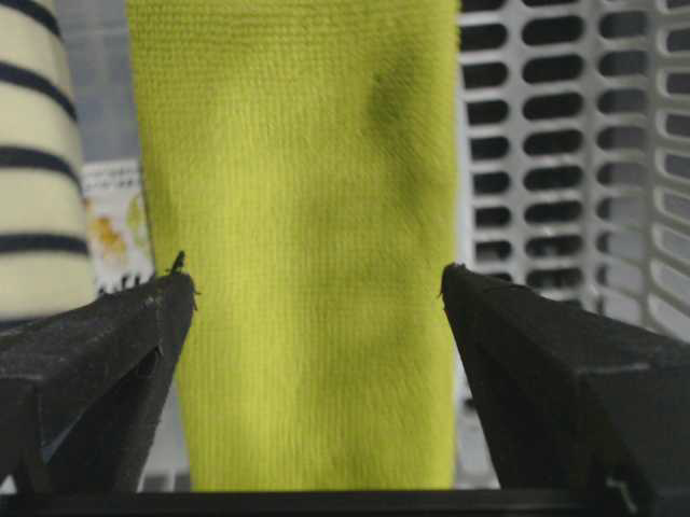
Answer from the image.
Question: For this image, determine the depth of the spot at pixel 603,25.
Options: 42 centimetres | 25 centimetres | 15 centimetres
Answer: 25 centimetres

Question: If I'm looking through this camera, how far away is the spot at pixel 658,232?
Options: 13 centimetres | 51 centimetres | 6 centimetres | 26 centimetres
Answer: 26 centimetres

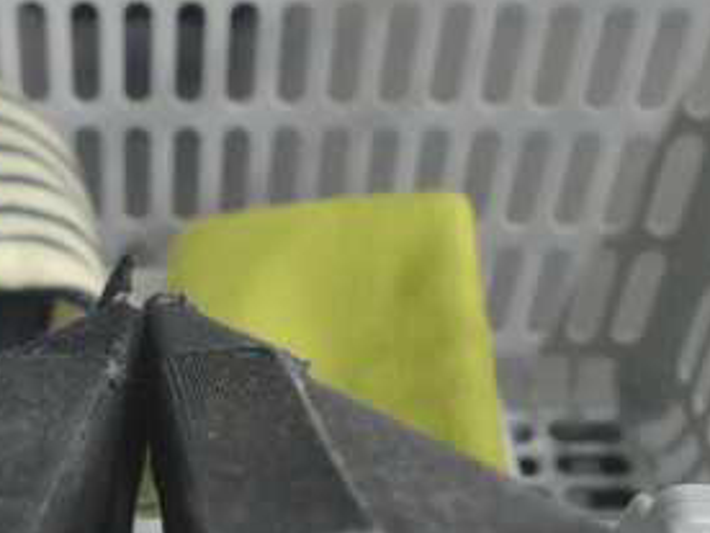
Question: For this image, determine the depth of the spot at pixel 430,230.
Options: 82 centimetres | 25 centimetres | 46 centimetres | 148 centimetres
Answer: 46 centimetres

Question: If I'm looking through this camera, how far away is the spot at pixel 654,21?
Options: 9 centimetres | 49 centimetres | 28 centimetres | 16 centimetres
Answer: 49 centimetres

